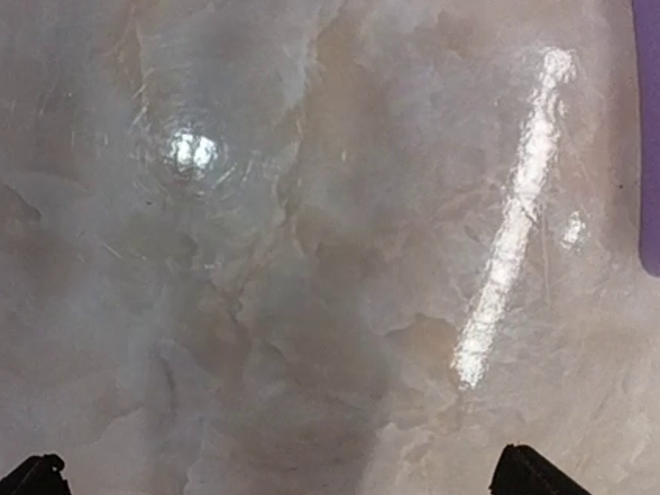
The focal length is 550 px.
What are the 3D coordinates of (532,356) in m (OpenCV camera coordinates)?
(0.056, 0.030, 0.142)

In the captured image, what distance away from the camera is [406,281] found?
13.7cm

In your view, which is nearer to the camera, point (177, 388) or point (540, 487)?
point (540, 487)

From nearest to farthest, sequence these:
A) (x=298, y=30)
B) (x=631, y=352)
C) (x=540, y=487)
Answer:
1. (x=540, y=487)
2. (x=298, y=30)
3. (x=631, y=352)

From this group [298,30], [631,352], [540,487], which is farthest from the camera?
[631,352]

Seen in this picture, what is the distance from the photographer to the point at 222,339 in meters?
0.14

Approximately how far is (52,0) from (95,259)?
0.07 metres

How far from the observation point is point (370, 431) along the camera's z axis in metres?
0.14

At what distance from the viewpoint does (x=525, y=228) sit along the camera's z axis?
135 mm

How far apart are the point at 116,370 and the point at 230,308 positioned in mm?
37

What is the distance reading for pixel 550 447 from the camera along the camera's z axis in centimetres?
14.9

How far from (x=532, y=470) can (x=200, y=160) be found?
3.89 inches

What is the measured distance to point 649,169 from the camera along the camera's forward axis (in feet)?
0.43

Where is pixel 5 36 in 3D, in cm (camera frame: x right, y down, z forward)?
(-8.4, -5.5, 11.9)

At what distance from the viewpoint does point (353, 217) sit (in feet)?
0.44

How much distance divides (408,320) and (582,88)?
75mm

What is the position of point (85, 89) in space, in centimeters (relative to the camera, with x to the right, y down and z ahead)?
(-6.0, -3.9, 12.4)

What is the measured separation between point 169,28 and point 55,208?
5.4 centimetres

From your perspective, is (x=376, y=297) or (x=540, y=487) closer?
(x=540, y=487)

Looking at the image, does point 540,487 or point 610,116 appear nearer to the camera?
point 540,487

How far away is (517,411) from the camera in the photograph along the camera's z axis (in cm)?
14.5

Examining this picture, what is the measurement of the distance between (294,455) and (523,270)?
7.8 cm

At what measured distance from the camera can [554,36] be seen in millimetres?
126
